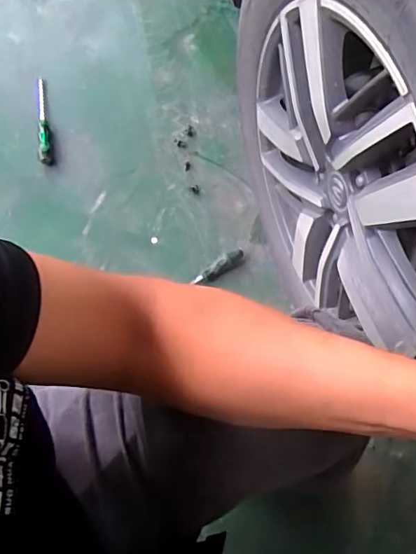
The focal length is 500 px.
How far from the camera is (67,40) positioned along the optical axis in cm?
127.3

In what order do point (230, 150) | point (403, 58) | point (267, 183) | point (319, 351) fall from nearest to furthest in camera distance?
point (319, 351), point (403, 58), point (267, 183), point (230, 150)

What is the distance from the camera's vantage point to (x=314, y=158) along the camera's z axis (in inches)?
28.84

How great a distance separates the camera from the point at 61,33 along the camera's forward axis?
127.0 cm

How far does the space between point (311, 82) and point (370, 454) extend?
642 mm

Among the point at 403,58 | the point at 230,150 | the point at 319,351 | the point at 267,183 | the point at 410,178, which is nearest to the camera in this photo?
the point at 319,351

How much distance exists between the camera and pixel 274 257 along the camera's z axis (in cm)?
106.6

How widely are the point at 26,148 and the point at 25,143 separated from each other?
0.59 inches

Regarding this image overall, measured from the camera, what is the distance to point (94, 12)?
1304mm

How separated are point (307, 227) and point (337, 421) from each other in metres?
0.498

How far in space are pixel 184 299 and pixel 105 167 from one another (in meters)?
0.820

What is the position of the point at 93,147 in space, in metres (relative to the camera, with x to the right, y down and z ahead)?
(-0.268, -0.305, 1.200)

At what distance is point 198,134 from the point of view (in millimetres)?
1180

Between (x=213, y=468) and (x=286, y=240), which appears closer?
(x=213, y=468)

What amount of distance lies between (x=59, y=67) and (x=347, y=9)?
936mm

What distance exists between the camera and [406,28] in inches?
16.84

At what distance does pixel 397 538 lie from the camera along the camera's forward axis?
84.8 cm

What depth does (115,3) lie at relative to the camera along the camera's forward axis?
1.326m

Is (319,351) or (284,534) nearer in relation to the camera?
(319,351)

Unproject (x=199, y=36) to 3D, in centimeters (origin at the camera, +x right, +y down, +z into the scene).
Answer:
(-2.2, -63.3, 132.5)

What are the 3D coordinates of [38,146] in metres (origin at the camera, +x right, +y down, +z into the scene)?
(-0.365, -0.283, 1.114)

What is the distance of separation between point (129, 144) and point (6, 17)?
0.466m

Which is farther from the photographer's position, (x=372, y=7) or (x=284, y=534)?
(x=284, y=534)
